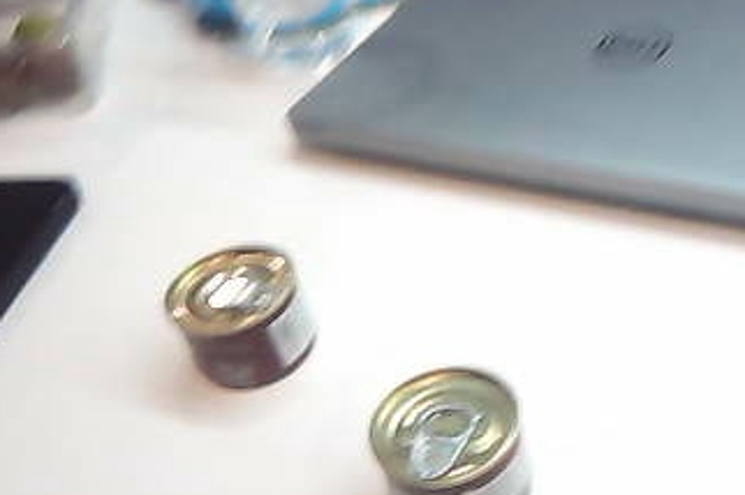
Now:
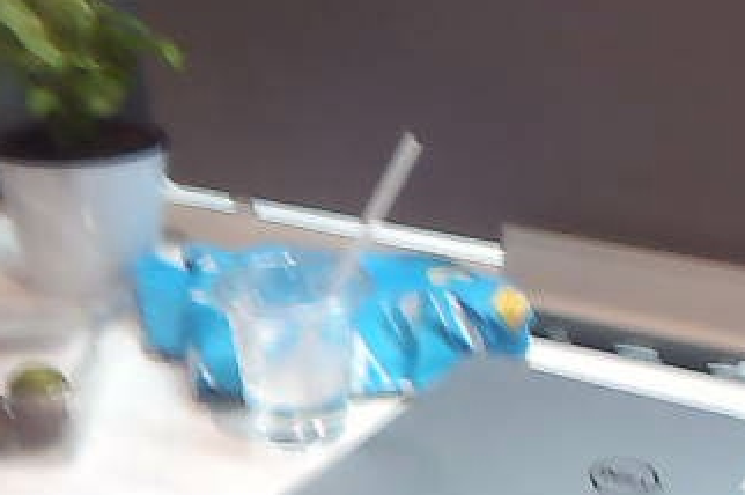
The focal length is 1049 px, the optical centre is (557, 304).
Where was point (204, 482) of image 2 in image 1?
[220, 109]
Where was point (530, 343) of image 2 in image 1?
out of view
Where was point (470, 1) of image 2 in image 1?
out of view
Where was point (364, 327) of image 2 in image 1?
out of view
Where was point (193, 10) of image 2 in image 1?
out of view
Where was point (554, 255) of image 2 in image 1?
out of view
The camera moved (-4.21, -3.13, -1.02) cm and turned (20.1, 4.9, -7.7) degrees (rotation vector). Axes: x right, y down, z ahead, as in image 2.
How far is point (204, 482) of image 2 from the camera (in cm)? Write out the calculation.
Match in image 1: (220, 109)
Lens distortion: small
Without the rotation = (220, 109) rotated by (-20.1, -4.9, 7.7) degrees = (127, 429)
Disparity in x = 127 - 204 = -77 px
Pixels from centre = 127 - 557 = -430 px
Depth = (focal length × move right - pixels from centre × move ahead) / disparity = (1049 × (-4.21) - (-430) × (-1.02)) / (-77) = (-4416.29 - 438.6) / (-77) = -4854.89 / (-77) = 63.1 cm
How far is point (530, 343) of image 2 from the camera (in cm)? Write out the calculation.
Match in image 1: out of view, so can't triangulate
Estimated depth ≈ 82.0 cm
